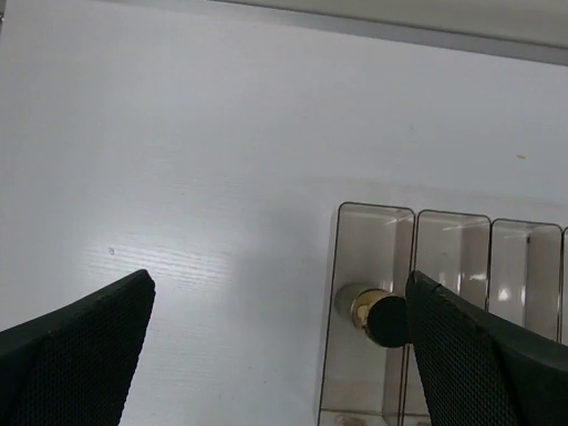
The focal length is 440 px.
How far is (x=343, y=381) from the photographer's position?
473mm

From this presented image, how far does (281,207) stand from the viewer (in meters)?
0.491

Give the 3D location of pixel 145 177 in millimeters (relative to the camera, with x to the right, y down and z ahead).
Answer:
(-153, -39, 487)

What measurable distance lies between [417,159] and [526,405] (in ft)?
1.521

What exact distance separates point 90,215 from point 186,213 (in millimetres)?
105

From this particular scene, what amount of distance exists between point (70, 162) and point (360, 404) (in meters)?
0.418

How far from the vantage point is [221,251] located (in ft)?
1.582

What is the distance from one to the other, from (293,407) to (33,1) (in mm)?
542

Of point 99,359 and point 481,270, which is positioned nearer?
point 99,359

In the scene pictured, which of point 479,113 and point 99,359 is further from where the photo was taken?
point 479,113

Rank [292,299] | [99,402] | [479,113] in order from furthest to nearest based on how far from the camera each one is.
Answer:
[479,113] → [292,299] → [99,402]

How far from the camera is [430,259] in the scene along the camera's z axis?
1.616 ft

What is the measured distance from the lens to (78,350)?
97 millimetres

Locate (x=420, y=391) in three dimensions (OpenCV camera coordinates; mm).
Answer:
(152, 199, 475)

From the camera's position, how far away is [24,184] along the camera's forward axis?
0.480 m

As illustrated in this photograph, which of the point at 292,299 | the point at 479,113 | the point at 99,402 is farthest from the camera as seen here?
the point at 479,113

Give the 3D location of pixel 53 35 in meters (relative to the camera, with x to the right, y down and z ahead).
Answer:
(-0.261, -0.200, 0.501)

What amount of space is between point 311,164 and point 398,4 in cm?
20.3

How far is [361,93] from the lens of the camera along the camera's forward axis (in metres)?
0.511

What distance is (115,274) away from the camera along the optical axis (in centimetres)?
47.4

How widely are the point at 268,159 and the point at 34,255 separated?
27.5cm

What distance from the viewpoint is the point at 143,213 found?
48.3 cm
